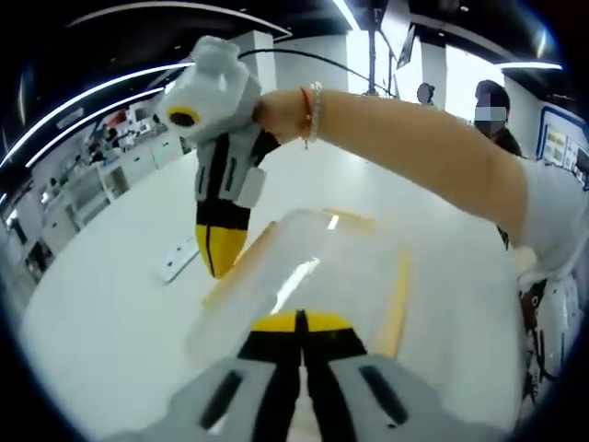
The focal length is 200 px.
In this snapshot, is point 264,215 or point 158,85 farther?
point 158,85

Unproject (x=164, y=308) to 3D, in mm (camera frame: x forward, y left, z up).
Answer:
(201, 185, -120)

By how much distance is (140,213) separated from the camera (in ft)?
1.332

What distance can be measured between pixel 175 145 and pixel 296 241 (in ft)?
7.516

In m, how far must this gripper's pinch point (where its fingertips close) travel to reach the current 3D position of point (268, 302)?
0.106

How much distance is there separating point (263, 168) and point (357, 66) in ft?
15.133

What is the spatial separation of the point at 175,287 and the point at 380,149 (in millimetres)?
311

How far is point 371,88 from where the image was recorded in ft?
2.356

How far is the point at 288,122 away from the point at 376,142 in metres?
0.085

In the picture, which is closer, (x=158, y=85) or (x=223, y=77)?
(x=223, y=77)

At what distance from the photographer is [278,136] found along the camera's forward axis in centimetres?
18.0

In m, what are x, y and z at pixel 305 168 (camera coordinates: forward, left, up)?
(0.522, -0.018, 0.145)

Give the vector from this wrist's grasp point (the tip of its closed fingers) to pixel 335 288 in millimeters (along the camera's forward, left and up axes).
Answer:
(100, -47, -32)

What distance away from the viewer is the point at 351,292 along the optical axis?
21.9 centimetres

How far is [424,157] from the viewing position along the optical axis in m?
0.139

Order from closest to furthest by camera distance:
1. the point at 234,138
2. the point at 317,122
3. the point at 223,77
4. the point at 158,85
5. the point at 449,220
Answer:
the point at 223,77, the point at 234,138, the point at 317,122, the point at 449,220, the point at 158,85

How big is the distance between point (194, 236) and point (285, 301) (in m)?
0.215

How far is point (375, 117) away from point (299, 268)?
0.199 metres

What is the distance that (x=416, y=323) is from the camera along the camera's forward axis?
0.171 meters

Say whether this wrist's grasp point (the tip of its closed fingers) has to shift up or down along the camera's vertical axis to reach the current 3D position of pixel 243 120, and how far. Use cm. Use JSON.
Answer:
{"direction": "up", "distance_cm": 12.9}

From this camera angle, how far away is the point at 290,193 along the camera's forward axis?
0.412 metres

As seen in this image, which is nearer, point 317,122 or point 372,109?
point 372,109

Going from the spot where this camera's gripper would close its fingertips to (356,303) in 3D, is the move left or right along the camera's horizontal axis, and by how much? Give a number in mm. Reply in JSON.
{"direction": "right", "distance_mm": 71}

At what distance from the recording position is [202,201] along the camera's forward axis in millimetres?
160

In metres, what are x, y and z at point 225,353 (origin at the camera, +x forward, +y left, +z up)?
(0.162, 0.079, -0.142)

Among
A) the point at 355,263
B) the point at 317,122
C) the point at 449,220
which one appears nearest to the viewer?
the point at 317,122

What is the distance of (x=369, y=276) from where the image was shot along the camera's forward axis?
235 millimetres
